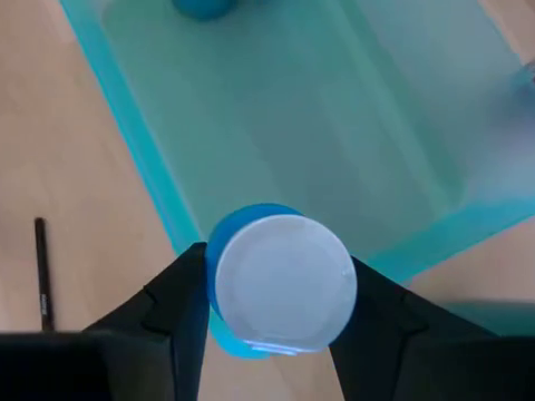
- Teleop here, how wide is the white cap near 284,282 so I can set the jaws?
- 25 mm
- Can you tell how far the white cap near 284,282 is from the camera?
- 63 mm
